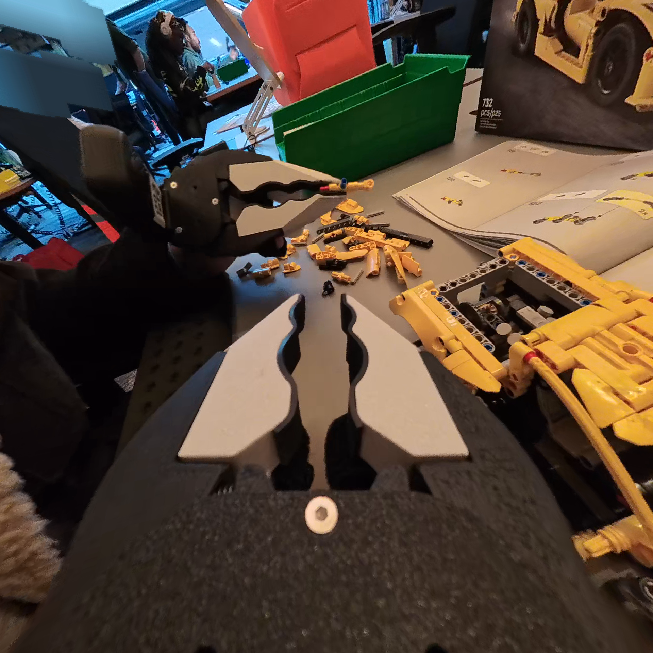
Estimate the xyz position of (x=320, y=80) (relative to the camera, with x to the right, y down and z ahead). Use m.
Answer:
(-0.018, -0.714, 0.794)

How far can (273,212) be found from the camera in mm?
241

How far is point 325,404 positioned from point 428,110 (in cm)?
46.0

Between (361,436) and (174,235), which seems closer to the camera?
(361,436)

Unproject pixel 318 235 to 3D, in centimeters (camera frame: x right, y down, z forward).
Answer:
(-1.1, -12.8, 38.5)

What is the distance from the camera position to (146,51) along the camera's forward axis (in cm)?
234.5

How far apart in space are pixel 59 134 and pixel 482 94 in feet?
3.832

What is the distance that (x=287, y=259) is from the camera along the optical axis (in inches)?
14.57

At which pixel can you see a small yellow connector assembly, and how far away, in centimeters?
(350,184), 24.0 centimeters

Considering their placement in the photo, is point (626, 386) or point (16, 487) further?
point (16, 487)

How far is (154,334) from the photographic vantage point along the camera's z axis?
310mm

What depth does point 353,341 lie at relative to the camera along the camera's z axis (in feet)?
0.338

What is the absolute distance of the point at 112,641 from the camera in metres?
0.037

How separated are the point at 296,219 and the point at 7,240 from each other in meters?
5.350

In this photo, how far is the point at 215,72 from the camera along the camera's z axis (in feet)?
8.301

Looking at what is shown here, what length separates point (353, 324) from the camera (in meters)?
0.109

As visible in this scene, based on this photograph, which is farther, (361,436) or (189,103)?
(189,103)

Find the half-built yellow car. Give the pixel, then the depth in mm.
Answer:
(530, 339), 134 mm

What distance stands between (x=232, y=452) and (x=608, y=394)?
0.465ft
